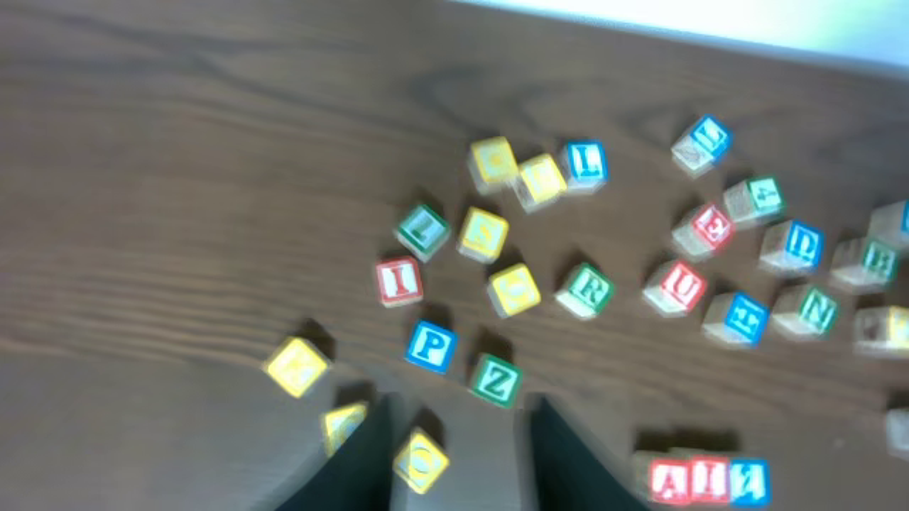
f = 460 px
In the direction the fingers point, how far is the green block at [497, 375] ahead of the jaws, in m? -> 0.190
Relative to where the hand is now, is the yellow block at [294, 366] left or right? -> left
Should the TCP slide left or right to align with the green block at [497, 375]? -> right
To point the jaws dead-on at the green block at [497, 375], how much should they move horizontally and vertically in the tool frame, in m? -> 0.029 right, 0.152 down
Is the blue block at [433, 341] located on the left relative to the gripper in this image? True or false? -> true
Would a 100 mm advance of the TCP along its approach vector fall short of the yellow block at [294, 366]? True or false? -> true
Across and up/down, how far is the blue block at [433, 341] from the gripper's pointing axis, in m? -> 0.017 left, 0.130 down
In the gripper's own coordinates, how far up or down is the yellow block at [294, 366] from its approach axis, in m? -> 0.137 down
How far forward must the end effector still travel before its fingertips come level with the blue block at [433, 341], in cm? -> 20.1
